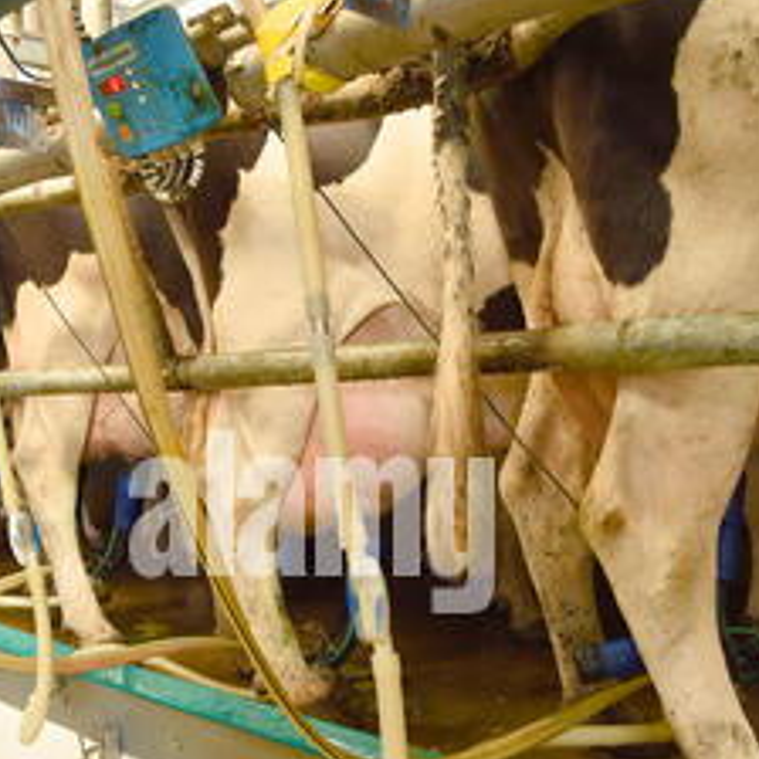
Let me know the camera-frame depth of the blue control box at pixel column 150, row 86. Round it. 1.5 meters
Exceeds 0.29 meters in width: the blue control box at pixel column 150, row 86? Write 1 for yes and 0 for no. 0
